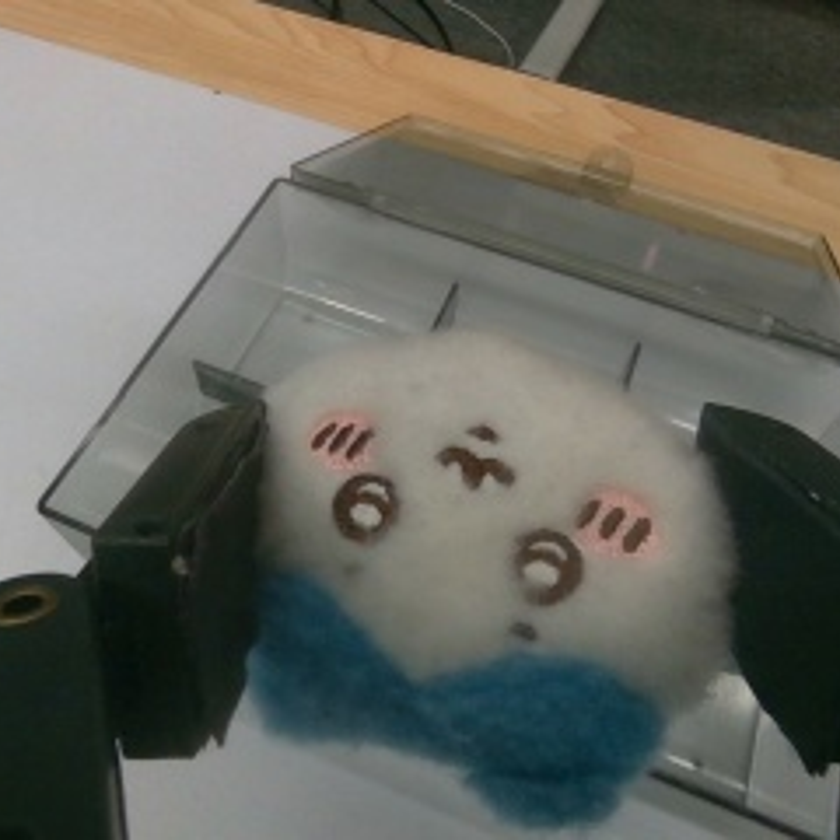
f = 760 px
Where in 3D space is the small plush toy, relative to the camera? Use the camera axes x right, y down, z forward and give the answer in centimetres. (0.8, 1.1, 7.1)
